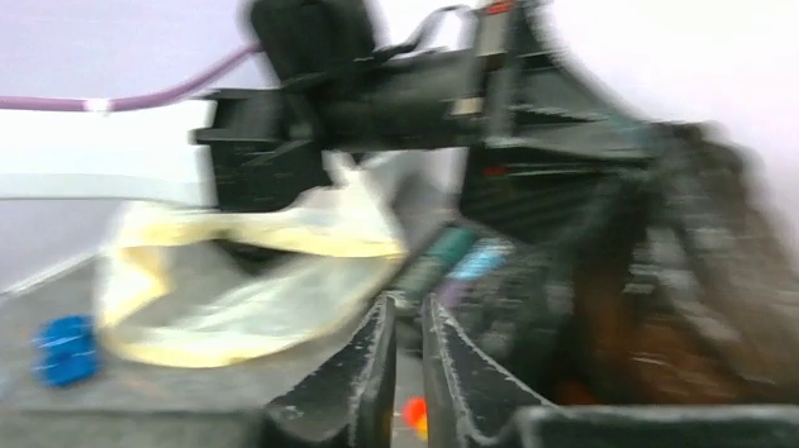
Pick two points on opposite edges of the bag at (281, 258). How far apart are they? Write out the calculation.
Real size ≈ 39.0 cm
Endpoints: (95, 305), (399, 229)
Size in the image = √((399 − 95)² + (305 − 229)²) = 313 px
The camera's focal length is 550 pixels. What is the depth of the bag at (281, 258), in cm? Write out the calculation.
Depth = focal length × real size / size in the image = 550 × 39.0 / 313 = 68.5 cm
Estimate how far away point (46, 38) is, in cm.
69.3
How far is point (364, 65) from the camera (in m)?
0.31
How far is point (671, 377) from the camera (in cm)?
23.5
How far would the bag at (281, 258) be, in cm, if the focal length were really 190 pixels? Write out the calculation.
Depth = focal length × real size / size in the image = 190 × 39.0 / 313 = 23.7 cm
